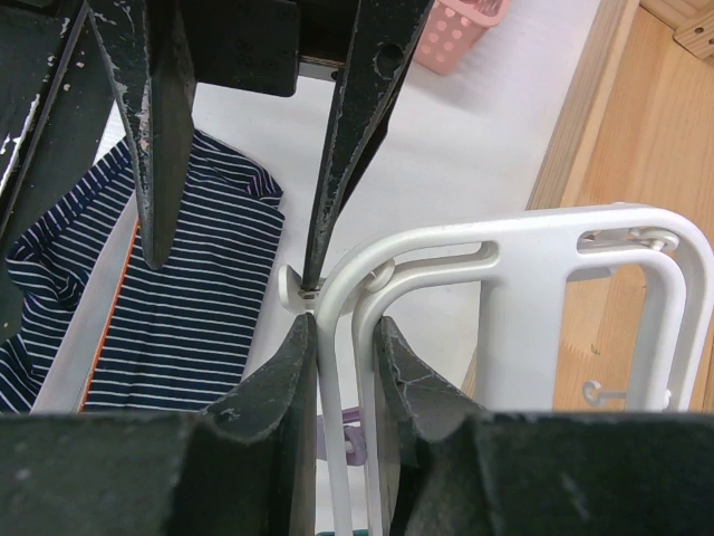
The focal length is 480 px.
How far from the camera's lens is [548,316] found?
15.2 cm

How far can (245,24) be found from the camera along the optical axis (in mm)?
160

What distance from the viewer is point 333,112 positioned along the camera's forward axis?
151 millimetres

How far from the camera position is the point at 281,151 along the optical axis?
38.4 cm

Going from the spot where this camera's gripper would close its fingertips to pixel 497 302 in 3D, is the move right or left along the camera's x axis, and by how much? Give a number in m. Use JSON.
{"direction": "right", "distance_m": 0.046}

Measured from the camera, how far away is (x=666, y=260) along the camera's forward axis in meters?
0.153

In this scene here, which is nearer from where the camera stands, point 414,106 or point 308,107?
point 308,107

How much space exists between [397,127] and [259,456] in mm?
407

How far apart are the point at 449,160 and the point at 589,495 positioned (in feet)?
1.377

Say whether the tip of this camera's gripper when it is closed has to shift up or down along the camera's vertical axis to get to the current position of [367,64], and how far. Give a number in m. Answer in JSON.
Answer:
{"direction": "up", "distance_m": 0.075}

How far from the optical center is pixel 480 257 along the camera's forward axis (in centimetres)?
14.4

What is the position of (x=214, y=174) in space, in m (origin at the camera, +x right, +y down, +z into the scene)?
(-0.103, -0.067, 0.347)

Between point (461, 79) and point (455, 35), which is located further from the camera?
point (461, 79)

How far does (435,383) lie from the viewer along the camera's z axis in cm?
9.1

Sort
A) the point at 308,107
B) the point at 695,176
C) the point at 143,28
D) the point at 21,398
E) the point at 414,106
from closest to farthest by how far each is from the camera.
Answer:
the point at 143,28
the point at 21,398
the point at 308,107
the point at 414,106
the point at 695,176

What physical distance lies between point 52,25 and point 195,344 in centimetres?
26.4

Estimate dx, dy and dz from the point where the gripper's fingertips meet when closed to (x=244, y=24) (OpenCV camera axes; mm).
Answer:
(-35, -99, 11)

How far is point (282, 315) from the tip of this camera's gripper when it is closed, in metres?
0.207

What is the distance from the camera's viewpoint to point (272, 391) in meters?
0.087

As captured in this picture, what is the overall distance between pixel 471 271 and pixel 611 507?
0.114 metres

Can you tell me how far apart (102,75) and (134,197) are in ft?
0.392

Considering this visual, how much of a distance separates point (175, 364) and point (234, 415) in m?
0.255

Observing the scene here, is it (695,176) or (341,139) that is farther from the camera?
(695,176)

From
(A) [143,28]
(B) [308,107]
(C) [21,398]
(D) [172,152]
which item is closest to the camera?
(A) [143,28]

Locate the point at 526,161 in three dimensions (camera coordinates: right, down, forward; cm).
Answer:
(16.0, -10.1, 45.6)

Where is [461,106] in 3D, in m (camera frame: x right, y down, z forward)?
(0.097, -0.150, 0.450)

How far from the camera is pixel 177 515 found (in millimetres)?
32
